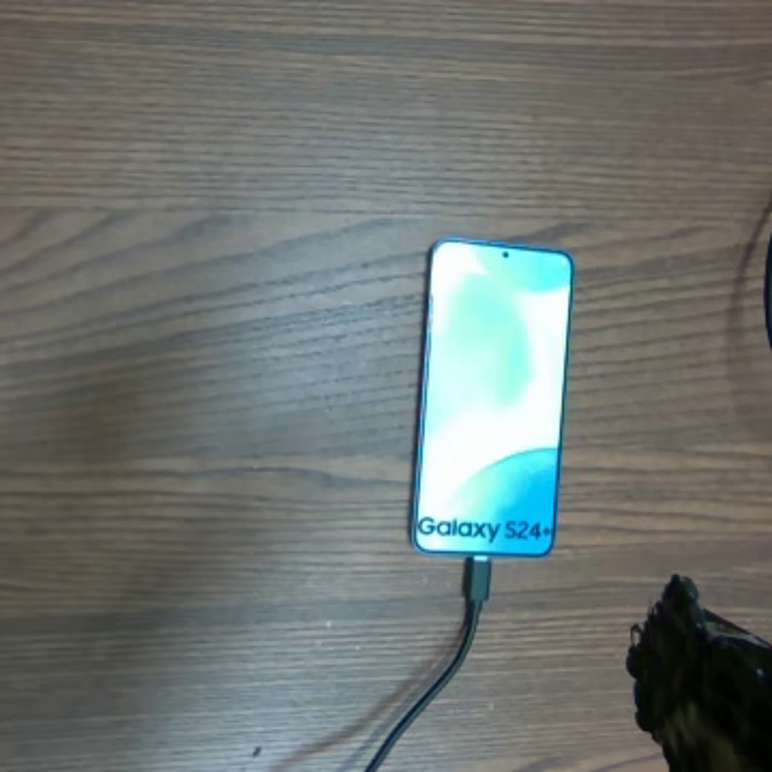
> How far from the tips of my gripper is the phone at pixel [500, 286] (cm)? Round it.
Approx. 29 cm
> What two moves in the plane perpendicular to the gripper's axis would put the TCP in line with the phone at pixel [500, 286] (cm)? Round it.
Right by 9 cm, down by 4 cm
